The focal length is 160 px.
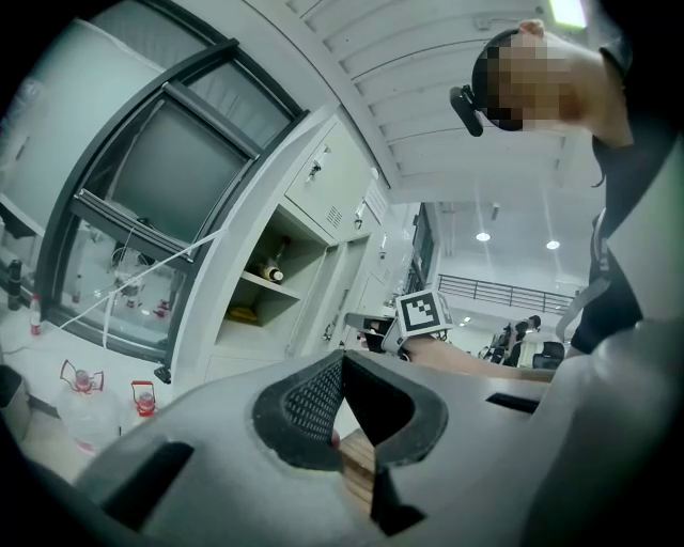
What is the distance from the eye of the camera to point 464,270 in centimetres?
553.7

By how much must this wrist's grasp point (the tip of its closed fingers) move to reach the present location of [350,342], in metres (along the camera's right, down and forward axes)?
(0.032, 0.320, 0.690)

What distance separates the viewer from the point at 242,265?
1.213ft

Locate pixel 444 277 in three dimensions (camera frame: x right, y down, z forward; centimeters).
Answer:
(409.5, 24.7, 586.7)

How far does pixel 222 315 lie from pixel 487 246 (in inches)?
287.83

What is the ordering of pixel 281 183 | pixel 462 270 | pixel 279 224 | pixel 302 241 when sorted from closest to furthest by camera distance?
pixel 281 183
pixel 279 224
pixel 302 241
pixel 462 270

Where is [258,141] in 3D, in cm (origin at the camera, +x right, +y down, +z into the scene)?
(-67.8, -104.8, 100.5)

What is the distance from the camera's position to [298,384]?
0.07m

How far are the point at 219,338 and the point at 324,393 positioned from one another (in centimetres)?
45.3

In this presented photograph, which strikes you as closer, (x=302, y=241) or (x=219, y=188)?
(x=302, y=241)

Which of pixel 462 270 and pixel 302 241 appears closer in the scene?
pixel 302 241

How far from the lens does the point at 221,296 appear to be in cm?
33.7

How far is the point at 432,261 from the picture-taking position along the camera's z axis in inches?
228.31

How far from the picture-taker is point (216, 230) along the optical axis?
807 mm

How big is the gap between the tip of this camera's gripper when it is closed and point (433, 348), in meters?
0.18

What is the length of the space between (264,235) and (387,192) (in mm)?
1689

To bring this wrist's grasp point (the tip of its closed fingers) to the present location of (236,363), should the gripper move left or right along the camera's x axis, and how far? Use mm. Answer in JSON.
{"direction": "left", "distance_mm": 309}

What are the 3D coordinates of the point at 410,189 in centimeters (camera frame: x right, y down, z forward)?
(82.7, -98.5, 173.9)

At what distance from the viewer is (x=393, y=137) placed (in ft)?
4.55

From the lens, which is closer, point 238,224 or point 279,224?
point 238,224

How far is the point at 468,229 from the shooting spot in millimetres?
4666

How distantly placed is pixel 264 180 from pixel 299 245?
32.7 cm

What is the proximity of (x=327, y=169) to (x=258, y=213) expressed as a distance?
0.31 metres

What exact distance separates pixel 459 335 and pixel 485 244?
358.6 centimetres

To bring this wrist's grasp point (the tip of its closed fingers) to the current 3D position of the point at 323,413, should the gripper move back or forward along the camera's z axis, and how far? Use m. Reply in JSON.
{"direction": "back", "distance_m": 0.034}

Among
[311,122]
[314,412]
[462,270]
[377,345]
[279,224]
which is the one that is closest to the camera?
[314,412]

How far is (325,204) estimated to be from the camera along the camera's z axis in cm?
55.4
